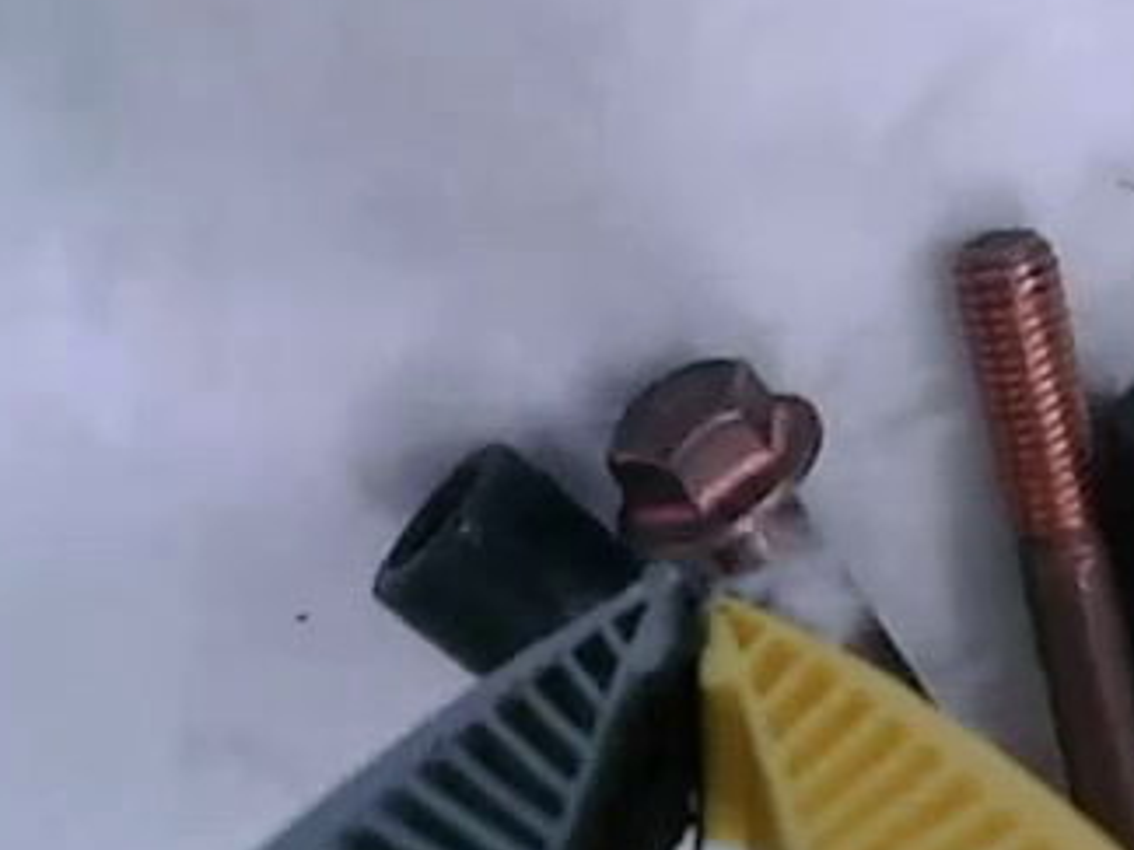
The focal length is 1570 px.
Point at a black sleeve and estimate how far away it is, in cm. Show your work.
Pixel: (488, 554)
Endpoints: (434, 642), (570, 496)
Size in the image = √((570 − 434)² + (642 − 496)²) = 200 px
Actual size ≈ 1.7 cm
Depth = focal length × actual size ÷ size in the image = 1570 × 1.7 ÷ 200 = 13.3 cm
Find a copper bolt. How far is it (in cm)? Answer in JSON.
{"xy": [715, 449], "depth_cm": 13.4}
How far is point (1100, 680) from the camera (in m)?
0.147
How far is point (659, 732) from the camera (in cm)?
10.8
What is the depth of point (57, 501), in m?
0.149
